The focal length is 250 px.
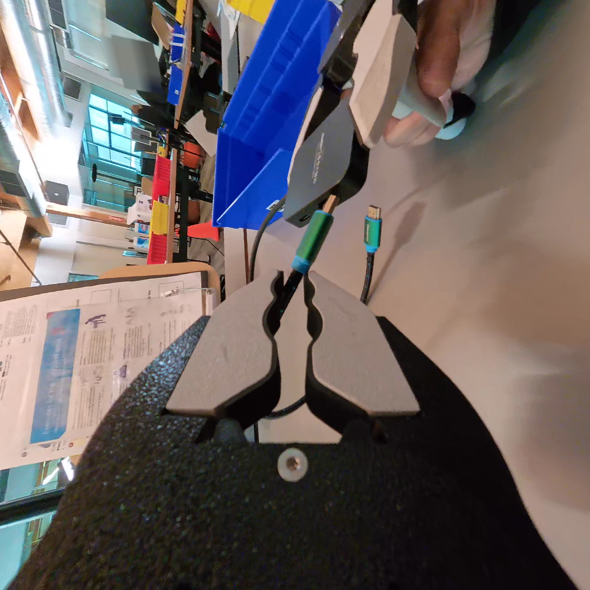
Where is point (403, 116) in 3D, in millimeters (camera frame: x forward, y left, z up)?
(185, -82, 134)

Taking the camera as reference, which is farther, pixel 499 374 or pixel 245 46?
pixel 245 46

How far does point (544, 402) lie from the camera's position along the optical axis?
0.512 ft

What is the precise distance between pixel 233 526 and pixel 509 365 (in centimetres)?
20.6

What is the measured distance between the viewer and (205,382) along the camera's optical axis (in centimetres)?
6.9

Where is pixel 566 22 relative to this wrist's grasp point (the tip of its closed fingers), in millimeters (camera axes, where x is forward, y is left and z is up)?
(17, -176, 166)

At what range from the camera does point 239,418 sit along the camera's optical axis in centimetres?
6.7

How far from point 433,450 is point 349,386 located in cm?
2.3

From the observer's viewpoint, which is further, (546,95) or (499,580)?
(546,95)

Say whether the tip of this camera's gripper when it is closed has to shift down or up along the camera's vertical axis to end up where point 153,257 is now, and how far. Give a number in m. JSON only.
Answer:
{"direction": "up", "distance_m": 0.253}

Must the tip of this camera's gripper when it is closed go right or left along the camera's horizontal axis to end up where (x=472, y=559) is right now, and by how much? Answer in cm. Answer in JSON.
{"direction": "right", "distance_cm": 2.8}

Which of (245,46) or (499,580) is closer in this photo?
(499,580)

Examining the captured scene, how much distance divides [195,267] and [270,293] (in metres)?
0.442

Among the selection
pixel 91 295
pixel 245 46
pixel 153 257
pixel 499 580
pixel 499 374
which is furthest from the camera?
pixel 153 257

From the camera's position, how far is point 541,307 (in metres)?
0.160

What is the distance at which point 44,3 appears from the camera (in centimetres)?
450.2

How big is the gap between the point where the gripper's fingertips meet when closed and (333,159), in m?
0.065

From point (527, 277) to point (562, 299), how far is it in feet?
0.072

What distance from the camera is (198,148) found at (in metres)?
4.756

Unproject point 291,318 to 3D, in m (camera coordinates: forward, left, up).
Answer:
(0.414, 0.005, -0.039)

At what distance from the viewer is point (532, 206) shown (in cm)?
16.8

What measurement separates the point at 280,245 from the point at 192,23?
3883 mm

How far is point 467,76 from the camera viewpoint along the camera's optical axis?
7.15 inches

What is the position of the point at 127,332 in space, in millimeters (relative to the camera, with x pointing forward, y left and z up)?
(445, 301, -67)

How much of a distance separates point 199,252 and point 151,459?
15.833 ft

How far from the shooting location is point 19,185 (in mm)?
4037

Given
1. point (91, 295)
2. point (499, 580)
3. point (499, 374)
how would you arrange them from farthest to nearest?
point (91, 295) > point (499, 374) > point (499, 580)
